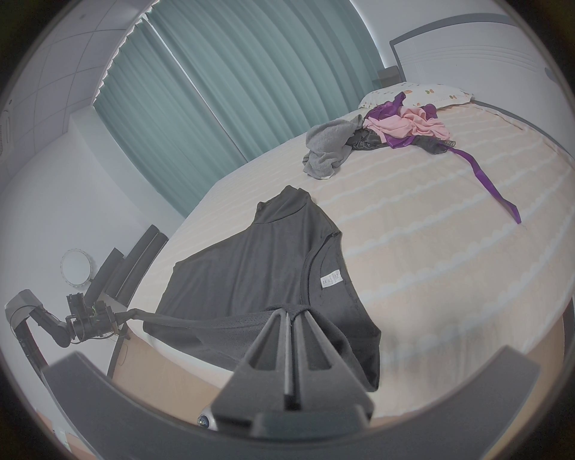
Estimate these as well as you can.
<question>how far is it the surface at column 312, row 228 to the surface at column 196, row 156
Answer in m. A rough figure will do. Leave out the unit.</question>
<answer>2.03</answer>
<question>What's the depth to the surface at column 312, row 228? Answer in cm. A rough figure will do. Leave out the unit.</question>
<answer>30</answer>
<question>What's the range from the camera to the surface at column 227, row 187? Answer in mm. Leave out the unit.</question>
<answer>1023</answer>
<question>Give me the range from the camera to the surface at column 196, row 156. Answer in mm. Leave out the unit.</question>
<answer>1663</answer>
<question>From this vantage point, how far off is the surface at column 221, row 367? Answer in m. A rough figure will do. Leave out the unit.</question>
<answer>0.18</answer>
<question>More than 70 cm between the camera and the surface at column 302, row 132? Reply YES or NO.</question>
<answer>YES</answer>
